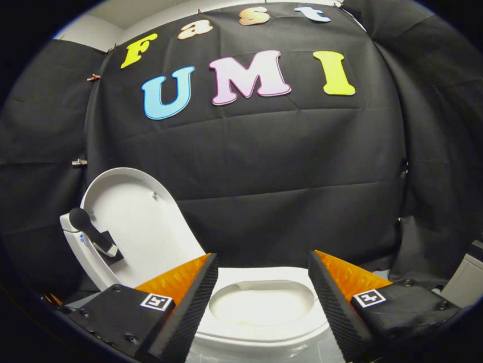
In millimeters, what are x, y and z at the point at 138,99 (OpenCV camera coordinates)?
(-608, -517, 822)

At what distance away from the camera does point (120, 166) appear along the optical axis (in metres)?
0.912

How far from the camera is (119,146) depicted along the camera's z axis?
0.889 m

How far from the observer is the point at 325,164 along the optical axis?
28.68 inches

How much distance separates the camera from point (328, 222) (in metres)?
0.768

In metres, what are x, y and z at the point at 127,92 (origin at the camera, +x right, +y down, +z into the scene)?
(-0.730, -0.602, 0.827)

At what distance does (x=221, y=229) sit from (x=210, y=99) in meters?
0.701

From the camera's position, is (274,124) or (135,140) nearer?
(274,124)

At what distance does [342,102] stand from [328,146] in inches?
9.92

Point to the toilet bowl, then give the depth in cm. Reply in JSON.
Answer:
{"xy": [258, 305], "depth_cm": 42.0}

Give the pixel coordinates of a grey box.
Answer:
[473, 279]

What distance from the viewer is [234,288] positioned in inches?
17.90

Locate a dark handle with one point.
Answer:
(93, 234)

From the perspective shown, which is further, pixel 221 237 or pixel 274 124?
pixel 221 237

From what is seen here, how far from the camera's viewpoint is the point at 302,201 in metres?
0.775

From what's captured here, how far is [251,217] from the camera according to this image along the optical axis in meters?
0.826

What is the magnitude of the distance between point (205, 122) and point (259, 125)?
0.247 metres

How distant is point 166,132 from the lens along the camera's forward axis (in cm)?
82.4

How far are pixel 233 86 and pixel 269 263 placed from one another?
39.55 inches
